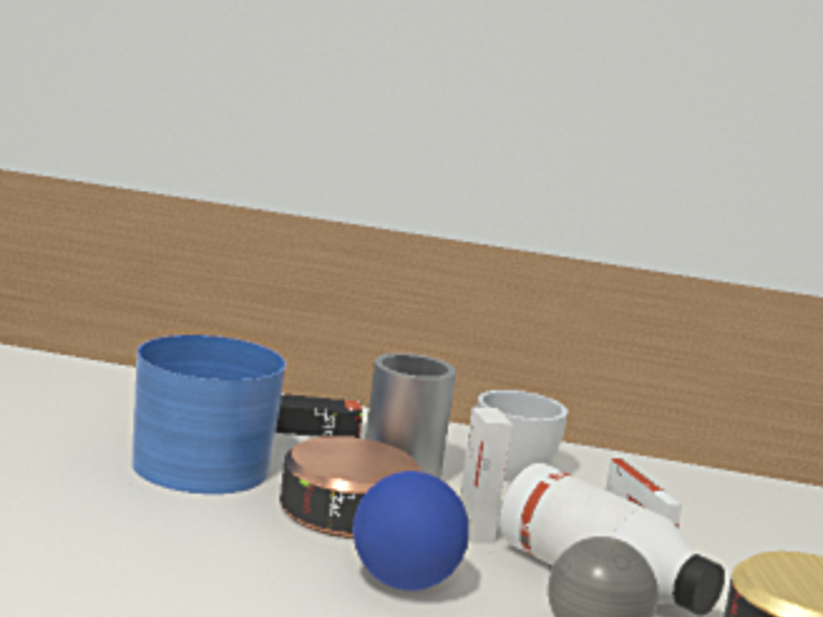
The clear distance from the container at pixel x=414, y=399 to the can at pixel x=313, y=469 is 0.7 centimeters.
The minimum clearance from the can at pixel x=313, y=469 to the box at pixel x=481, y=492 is 2.4 centimeters.
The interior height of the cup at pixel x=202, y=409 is 7.2 centimeters.
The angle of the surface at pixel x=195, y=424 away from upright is 2°.
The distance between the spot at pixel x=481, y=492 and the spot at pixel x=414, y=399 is 8.3 centimeters.
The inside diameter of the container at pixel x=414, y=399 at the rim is 4.4 centimeters.
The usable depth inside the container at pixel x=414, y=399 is 7.3 centimeters.
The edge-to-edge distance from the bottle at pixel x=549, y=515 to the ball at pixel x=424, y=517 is 4.6 centimeters.
